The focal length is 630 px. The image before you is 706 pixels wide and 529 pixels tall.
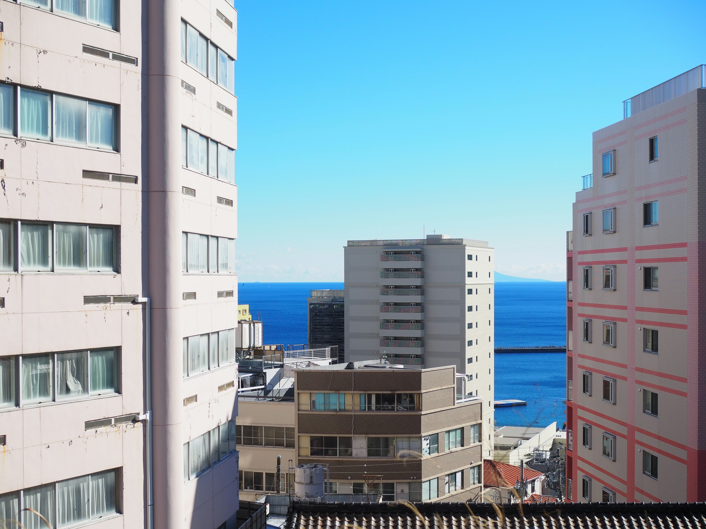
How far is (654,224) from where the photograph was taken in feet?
97.9

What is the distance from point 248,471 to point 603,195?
90.7 ft

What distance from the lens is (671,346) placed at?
28.7 m

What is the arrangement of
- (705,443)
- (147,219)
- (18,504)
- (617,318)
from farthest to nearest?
1. (617,318)
2. (705,443)
3. (147,219)
4. (18,504)

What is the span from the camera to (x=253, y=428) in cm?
4122

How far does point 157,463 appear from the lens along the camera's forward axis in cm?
1828

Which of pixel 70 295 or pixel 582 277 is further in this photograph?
pixel 582 277

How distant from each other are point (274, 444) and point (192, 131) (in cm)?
2621

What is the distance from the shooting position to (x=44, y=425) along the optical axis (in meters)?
15.5

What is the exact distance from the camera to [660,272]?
29453 millimetres

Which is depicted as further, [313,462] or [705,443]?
[313,462]

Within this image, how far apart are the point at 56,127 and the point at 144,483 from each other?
390 inches

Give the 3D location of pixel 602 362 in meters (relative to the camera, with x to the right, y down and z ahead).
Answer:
(13.80, 5.44, 35.16)

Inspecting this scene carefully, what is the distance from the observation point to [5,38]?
1463cm

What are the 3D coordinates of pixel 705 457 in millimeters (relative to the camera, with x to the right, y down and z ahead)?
(14767, 8098, 26578)

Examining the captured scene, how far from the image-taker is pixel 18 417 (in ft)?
49.0

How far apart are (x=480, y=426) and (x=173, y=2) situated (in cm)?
3368

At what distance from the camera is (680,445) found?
27703 mm

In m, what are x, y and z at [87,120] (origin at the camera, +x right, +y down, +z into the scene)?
(-6.86, -3.73, 16.38)

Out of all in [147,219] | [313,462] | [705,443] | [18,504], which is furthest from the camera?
[313,462]

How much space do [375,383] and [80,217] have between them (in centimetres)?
2605

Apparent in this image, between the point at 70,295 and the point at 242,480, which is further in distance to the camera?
the point at 242,480

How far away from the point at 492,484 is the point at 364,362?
16190 millimetres
